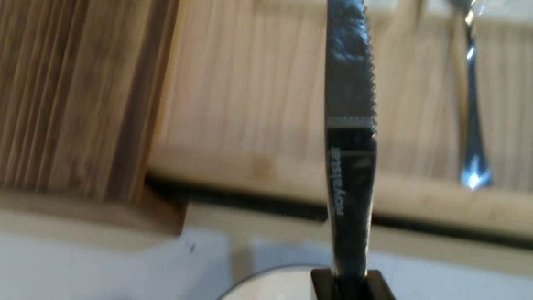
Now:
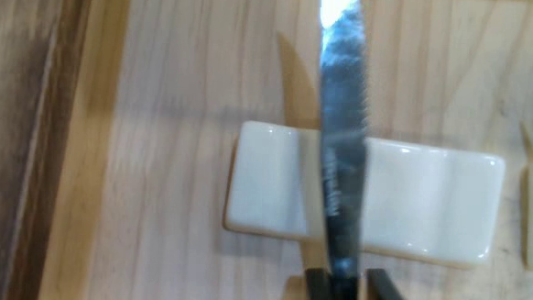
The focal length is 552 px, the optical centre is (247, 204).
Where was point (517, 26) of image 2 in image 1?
out of view
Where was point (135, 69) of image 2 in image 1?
out of view
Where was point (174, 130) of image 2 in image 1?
out of view
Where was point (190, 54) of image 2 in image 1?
out of view
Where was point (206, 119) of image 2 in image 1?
out of view
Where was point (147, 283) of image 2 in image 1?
[214, 31]
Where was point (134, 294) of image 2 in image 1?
[207, 36]
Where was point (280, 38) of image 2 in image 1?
out of view
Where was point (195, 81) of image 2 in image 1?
out of view
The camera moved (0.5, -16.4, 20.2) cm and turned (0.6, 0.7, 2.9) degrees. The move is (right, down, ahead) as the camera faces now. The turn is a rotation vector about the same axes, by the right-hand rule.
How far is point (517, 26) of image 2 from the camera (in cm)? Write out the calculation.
In image 1: out of view, so can't triangulate
Estimated depth: about 24.3 cm
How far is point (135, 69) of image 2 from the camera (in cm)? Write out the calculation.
In image 1: out of view, so can't triangulate
Estimated depth: about 25.2 cm
